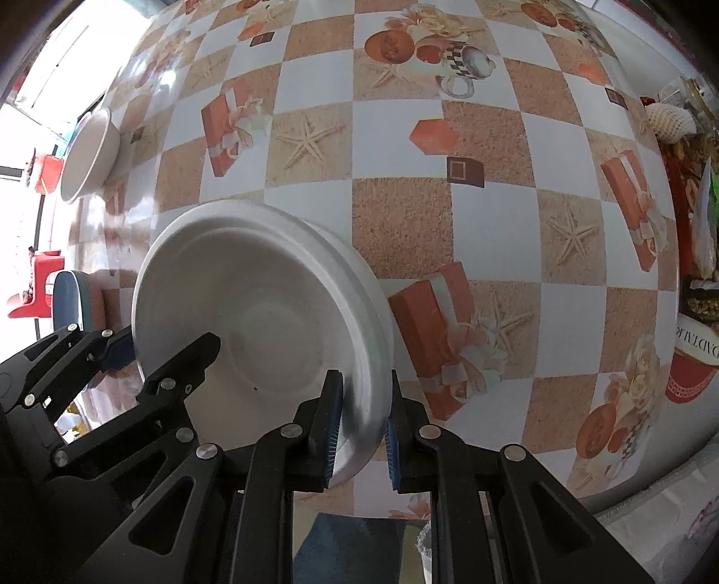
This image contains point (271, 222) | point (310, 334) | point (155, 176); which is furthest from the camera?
point (155, 176)

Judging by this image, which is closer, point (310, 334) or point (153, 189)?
point (310, 334)

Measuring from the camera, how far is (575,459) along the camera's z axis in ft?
0.552

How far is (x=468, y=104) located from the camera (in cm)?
15.5

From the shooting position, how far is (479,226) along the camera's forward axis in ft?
0.549

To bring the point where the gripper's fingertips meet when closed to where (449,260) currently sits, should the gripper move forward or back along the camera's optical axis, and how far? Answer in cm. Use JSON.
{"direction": "forward", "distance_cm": 4.4}

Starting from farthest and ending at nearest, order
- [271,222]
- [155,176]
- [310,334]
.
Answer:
[155,176], [310,334], [271,222]

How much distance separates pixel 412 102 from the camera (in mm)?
162

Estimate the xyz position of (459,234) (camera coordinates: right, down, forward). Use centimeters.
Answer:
(6.5, -4.7, 17.1)

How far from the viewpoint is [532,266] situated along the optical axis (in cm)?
16.2

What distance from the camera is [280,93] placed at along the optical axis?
6.86 inches

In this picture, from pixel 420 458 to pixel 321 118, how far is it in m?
0.216

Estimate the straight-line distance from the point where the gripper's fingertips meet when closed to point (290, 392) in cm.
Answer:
4.7

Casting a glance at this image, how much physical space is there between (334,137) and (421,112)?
0.067 meters

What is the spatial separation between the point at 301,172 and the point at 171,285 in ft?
0.390

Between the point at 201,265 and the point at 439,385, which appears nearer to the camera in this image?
the point at 201,265

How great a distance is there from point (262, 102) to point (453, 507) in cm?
27.3

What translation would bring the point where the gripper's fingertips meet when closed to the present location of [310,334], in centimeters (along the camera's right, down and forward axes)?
(-2.7, -2.2, 1.4)

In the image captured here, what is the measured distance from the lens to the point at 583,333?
0.161 metres

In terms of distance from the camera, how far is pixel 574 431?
0.168 meters

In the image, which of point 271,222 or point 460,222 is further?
point 460,222

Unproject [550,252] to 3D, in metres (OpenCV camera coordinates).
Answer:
(0.134, -0.038, 0.160)

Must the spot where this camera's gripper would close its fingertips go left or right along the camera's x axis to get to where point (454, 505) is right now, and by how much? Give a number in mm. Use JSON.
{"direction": "right", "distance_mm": 19}

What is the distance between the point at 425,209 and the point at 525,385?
0.474ft

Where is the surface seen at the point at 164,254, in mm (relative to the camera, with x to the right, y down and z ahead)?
(-90, -24, 104)

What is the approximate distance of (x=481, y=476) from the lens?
0.061 metres

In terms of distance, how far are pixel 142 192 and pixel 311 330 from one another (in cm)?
24.2
